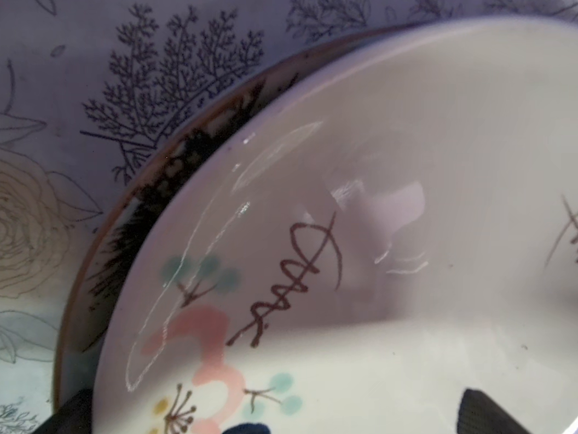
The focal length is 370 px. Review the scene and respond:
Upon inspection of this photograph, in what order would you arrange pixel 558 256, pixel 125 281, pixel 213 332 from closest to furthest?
pixel 125 281 → pixel 213 332 → pixel 558 256

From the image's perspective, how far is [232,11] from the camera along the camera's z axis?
9.2 cm

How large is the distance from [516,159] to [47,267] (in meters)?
0.13

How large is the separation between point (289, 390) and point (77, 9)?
0.370 ft

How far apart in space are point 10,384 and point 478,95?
15.2 cm

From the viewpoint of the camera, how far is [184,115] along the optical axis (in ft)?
0.32

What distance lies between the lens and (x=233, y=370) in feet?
0.34

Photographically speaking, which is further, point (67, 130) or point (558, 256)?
point (558, 256)

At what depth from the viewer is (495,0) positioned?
0.353 ft

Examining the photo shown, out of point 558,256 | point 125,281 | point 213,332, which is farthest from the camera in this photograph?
point 558,256

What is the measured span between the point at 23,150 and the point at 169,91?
1.54 inches

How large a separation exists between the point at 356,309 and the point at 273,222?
4.3 centimetres

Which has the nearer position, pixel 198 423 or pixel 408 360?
pixel 198 423

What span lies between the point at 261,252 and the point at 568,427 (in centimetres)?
14.3

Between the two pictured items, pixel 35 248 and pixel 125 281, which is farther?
pixel 35 248

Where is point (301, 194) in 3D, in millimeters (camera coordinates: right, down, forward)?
(3, -5, 89)

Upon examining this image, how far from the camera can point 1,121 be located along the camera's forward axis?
8.8cm

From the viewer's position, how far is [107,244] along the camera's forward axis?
0.08 m

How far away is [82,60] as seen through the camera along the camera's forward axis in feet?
0.29

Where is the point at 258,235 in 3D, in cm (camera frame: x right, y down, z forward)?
(-0.8, 0.4, 9.0)

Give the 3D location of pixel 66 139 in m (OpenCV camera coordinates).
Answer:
(-0.057, -0.019, 0.093)

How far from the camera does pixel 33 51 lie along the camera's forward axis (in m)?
0.09

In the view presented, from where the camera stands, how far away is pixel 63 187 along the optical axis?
9.7 centimetres
